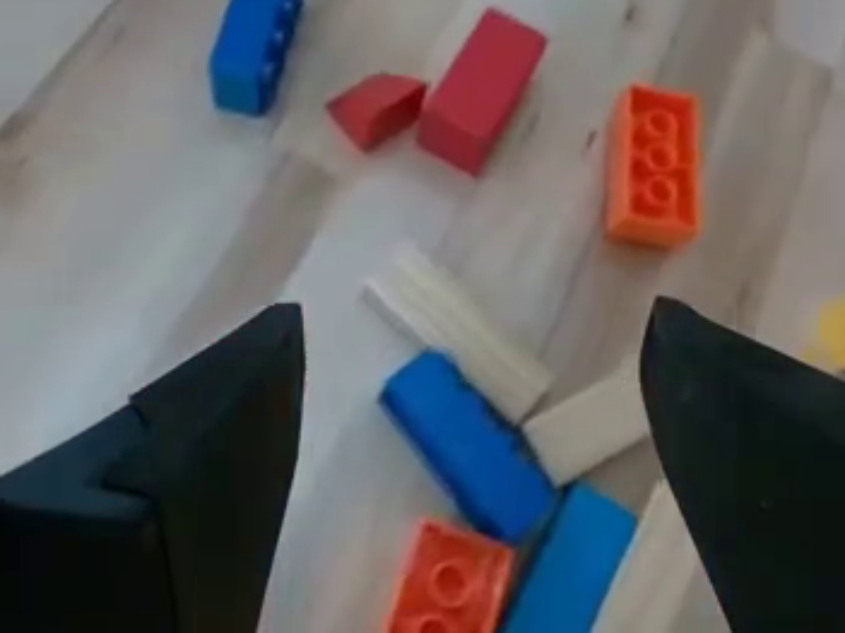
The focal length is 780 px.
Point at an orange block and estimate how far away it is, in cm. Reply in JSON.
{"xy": [653, 164], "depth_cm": 33.0}
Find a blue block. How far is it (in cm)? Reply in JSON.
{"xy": [258, 25], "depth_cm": 30.8}
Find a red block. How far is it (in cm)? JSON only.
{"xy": [480, 85], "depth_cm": 31.4}
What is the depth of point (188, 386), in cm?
7.9
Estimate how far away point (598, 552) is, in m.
0.261
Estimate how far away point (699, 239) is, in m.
0.333
